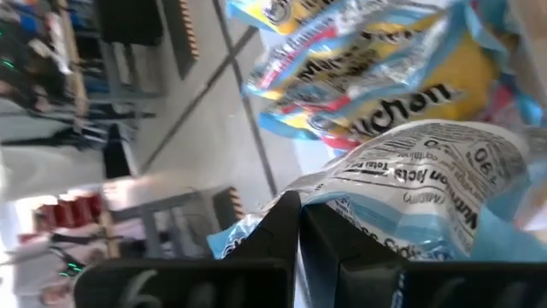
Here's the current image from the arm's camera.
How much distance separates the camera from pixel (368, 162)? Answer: 98 mm
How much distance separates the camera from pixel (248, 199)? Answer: 2098 mm
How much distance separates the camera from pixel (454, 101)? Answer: 121 mm
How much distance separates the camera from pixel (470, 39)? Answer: 115 mm
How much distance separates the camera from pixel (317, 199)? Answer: 92 mm
